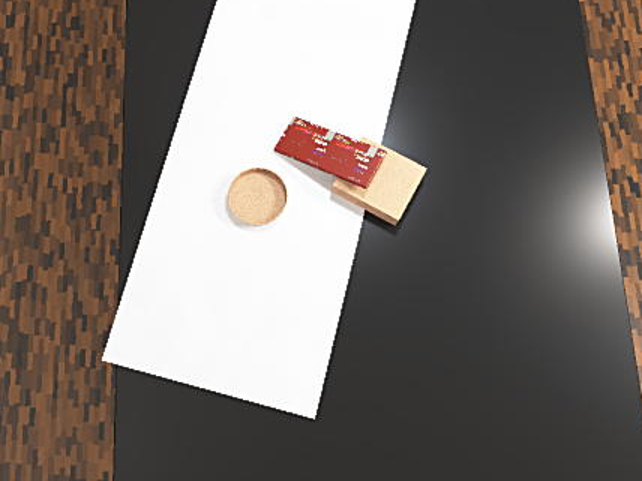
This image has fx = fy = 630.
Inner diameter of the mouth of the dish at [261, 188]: 6.7 cm
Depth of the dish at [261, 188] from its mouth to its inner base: 0.9 cm
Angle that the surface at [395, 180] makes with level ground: 0 deg
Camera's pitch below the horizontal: 76 deg
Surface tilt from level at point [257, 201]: 0 deg
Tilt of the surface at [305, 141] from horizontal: 16 deg
